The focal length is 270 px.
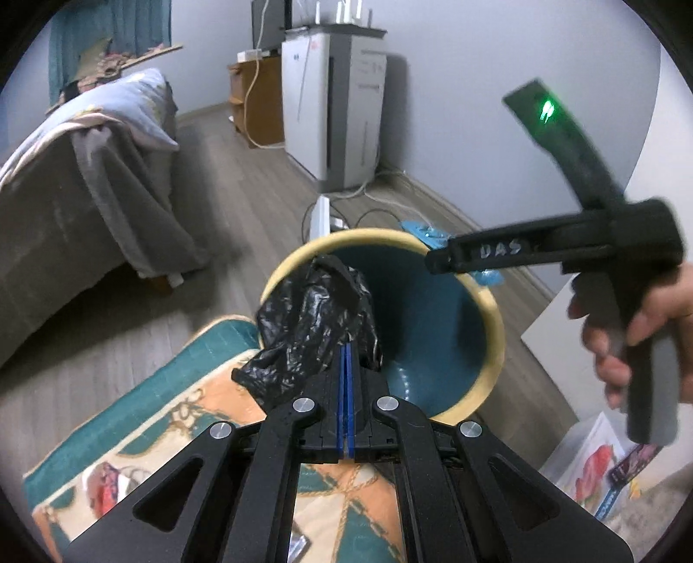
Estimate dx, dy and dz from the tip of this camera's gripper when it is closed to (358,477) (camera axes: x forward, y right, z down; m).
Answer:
(0.049, 0.010, 0.124)

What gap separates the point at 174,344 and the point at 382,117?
97.8 cm

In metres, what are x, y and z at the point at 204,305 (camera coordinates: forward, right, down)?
(0.569, -0.338, 0.046)

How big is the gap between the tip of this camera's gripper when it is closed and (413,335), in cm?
32.7

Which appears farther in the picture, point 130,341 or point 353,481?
point 130,341

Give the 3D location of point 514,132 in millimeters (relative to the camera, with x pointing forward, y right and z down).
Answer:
(474, 409, -374)

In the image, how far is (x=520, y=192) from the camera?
1.773ft

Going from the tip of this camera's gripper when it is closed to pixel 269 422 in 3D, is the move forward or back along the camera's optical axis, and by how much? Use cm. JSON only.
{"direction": "back", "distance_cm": 6.3}

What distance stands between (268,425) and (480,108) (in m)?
0.77

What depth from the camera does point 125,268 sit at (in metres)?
0.63

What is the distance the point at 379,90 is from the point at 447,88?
236 mm

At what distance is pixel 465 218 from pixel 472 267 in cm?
70.8

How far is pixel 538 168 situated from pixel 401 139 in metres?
0.50

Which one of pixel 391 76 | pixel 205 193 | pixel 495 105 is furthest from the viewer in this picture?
pixel 205 193

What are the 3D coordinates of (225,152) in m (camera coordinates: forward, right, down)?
(1.214, -0.664, -0.729)

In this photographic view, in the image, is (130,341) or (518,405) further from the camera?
(130,341)

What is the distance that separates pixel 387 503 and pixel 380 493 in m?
0.01

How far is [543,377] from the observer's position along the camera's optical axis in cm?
47.0

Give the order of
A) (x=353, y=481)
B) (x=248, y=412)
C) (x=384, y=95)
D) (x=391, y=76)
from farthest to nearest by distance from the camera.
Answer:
(x=384, y=95) > (x=391, y=76) > (x=248, y=412) > (x=353, y=481)

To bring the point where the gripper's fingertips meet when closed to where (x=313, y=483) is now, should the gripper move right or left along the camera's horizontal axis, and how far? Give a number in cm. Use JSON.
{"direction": "left", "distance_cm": 2.7}

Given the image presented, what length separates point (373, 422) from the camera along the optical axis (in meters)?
0.07

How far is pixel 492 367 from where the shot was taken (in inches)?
8.76

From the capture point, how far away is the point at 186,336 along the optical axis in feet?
1.68

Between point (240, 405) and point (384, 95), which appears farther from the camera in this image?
point (384, 95)

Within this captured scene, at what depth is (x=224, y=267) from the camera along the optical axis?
65.1 centimetres

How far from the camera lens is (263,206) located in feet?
2.76

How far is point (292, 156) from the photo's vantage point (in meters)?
1.05
